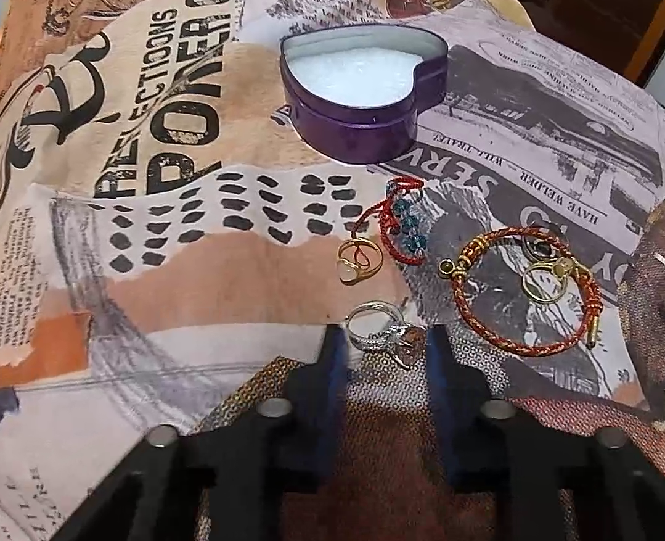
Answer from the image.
> is the point at <473, 17> nearer to camera compared to the point at <641, 226>
No
> Depth reading at the point at <80, 408>?
About 91 millimetres
> The point at <180, 209> or the point at <309, 78>, farther from camera?
The point at <309, 78>
> Say how far the point at <372, 530> is from the point at <80, 408>.
About 91 millimetres
> The point at <317, 105> is how far from the point at <180, 209>?
About 80 millimetres
> Estimate the real-world distance between the point at <473, 17> and the point at <641, 226>.
About 253 millimetres
> Check whether the distance from the camera to the point at <372, 530> is below 70 millimetres.
No
> please estimate depth for the point at <317, 105>
About 169 millimetres
